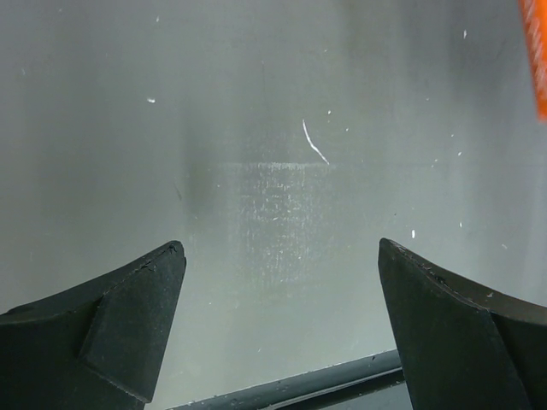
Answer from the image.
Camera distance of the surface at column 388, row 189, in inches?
~11.6 in
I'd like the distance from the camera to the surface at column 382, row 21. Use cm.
~26.4 cm
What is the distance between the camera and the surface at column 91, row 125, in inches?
~8.0 in
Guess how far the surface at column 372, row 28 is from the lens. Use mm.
~262 mm
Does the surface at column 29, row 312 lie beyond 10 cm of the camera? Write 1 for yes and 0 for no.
0
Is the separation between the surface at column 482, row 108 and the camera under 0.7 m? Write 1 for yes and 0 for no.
1
